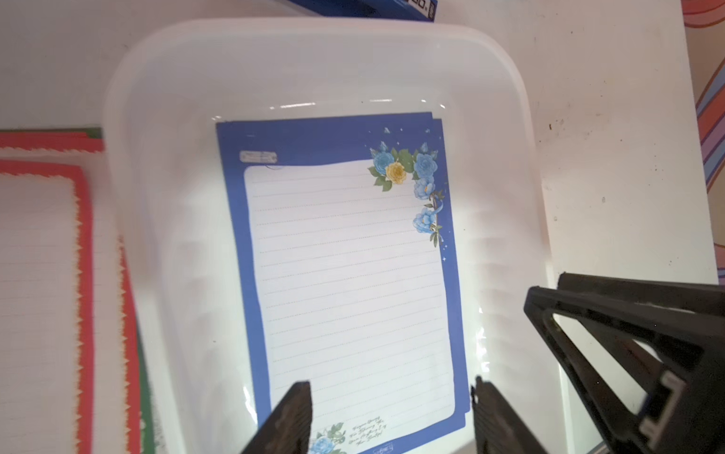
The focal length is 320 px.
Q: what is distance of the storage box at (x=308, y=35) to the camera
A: 17 cm
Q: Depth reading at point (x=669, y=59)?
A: 37 cm
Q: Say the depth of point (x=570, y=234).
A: 32 cm
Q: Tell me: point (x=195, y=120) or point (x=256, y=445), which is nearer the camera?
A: Point (x=256, y=445)
